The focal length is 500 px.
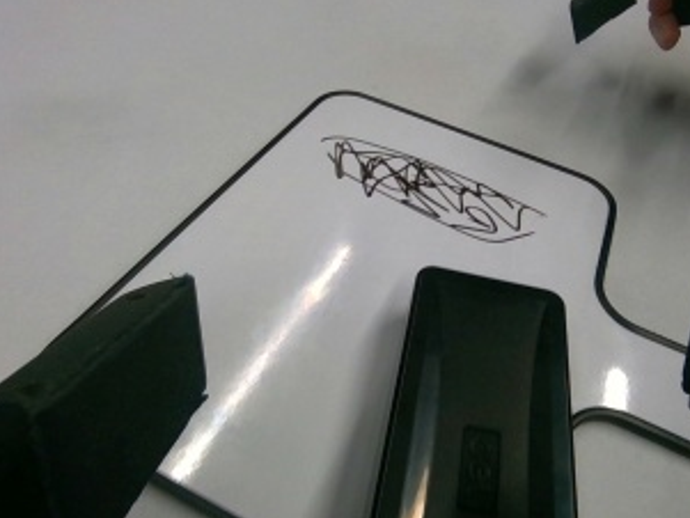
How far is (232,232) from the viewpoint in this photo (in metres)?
0.204

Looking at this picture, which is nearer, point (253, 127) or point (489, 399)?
point (489, 399)

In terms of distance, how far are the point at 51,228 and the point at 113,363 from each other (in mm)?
163

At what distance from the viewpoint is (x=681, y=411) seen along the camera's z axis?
6.27 inches

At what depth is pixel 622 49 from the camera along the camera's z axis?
1.131 ft

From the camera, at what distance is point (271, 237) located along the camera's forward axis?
0.203 meters

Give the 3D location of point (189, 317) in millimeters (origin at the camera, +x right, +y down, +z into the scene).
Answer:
(-26, 10, 86)

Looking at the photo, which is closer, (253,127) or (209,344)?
(209,344)

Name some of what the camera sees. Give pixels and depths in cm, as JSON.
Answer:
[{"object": "eraser", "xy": [480, 409], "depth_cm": 12.7}]

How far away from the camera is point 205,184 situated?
22.6 cm

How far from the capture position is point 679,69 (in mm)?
331

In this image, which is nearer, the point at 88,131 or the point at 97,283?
the point at 97,283

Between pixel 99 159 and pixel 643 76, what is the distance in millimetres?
335

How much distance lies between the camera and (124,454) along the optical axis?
70 mm

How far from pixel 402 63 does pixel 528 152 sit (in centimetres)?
10.4

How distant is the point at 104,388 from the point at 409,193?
0.175m

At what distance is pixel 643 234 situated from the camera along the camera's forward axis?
0.219 m

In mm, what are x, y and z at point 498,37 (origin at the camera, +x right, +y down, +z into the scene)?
(109, -157, 341)
